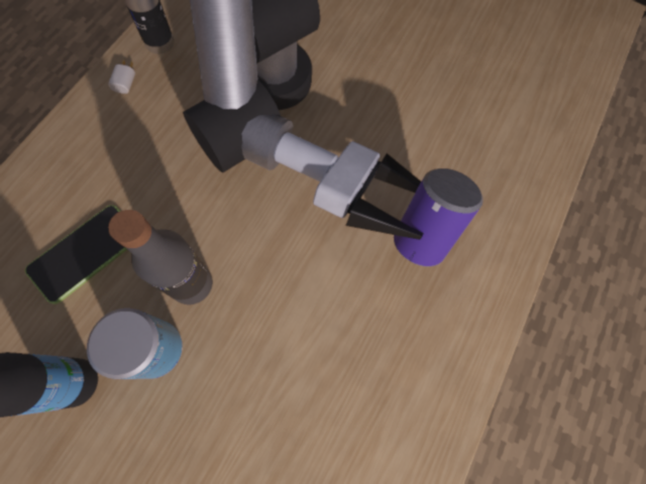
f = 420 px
**Question:** How far away does the phone seen at column 76, row 257 sit from the point where this was shot?
(A) 332 millimetres
(B) 570 millimetres
**Answer:** (B) 570 millimetres

**Question:** How far away does the bottle seen at column 163, row 258 sit from the point where this was shot?
(A) 280 millimetres
(B) 413 millimetres
**Answer:** (B) 413 millimetres

**Question:** How far away does the spot at column 296, row 26 sit from the point where this was shot?
(A) 295 millimetres
(B) 547 millimetres
**Answer:** (B) 547 millimetres

**Question:** How far away does the can seen at column 133, row 345 sit from the point where this was shot?
(A) 111 millimetres
(B) 222 millimetres
(C) 443 millimetres
(D) 885 millimetres
**Answer:** (C) 443 millimetres

**Question:** How far away does the plug seen at column 121, row 78 sit from the point where this was shot?
(A) 646 millimetres
(B) 340 millimetres
(C) 179 millimetres
(D) 94 millimetres
**Answer:** (A) 646 millimetres

